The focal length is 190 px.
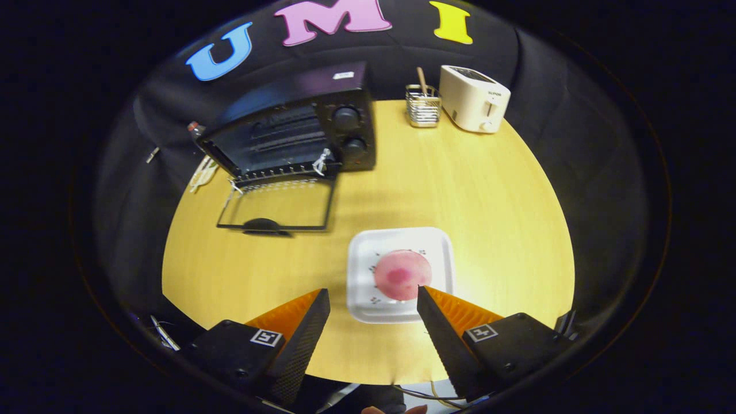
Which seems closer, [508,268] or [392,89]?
[508,268]

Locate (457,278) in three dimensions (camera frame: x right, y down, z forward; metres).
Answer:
(0.142, 0.133, 0.267)

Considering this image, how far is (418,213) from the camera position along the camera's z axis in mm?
343

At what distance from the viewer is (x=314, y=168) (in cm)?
33.9

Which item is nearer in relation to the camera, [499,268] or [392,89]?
[499,268]

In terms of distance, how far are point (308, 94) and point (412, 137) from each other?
12.69 inches

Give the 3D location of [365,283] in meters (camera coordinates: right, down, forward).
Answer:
(-0.012, 0.138, 0.281)

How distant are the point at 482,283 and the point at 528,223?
19.2cm

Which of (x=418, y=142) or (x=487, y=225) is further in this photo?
(x=418, y=142)

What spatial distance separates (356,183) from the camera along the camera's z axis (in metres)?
0.399

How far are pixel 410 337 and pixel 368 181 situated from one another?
0.357 meters

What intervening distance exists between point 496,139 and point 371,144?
16.34 inches

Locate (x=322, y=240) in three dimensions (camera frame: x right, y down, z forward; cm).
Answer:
(-9.5, 6.5, 33.4)

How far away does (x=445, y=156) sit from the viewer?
0.415m

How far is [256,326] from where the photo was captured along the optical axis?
0.236 feet

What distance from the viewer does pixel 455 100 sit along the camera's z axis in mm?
377

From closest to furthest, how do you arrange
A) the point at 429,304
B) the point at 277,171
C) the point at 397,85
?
the point at 429,304 < the point at 277,171 < the point at 397,85

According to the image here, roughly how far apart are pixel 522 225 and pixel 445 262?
20.6cm

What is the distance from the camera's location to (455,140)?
0.447 m

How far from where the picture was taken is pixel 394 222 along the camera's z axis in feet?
1.107

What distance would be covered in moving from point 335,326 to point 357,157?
35.7 cm

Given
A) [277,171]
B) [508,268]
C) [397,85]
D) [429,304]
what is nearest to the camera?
[429,304]

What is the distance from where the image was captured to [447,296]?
121 millimetres
